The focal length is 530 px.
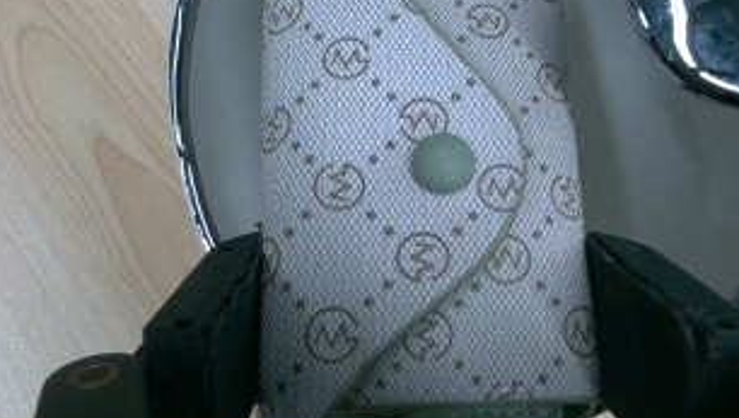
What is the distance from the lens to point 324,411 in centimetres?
7.8

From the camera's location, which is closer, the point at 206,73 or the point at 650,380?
the point at 650,380

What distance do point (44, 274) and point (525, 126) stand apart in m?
0.165

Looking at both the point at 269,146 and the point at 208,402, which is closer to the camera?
the point at 208,402

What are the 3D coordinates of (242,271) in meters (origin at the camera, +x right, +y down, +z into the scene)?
(-0.019, 0.010, 0.081)

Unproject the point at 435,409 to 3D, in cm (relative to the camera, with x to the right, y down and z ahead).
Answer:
(1.0, 3.1, 7.9)

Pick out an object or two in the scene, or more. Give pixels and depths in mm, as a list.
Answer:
- round snap (443, 165): 85 mm
- grey patterned pouch (356, 114): 89 mm

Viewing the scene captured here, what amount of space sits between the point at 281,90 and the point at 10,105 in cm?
13.4

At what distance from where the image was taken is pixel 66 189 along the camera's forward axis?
178 millimetres

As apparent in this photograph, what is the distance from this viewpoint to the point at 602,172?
127 millimetres

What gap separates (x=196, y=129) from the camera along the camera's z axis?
0.118 metres

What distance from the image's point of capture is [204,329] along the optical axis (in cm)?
6.6

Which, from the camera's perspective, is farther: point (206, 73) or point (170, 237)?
point (170, 237)

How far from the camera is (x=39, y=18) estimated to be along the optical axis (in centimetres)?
17.8

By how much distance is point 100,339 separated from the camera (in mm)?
179

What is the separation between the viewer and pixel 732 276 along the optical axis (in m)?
0.099

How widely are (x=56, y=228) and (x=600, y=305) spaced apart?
17.1cm

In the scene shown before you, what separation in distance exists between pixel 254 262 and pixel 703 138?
0.301 ft
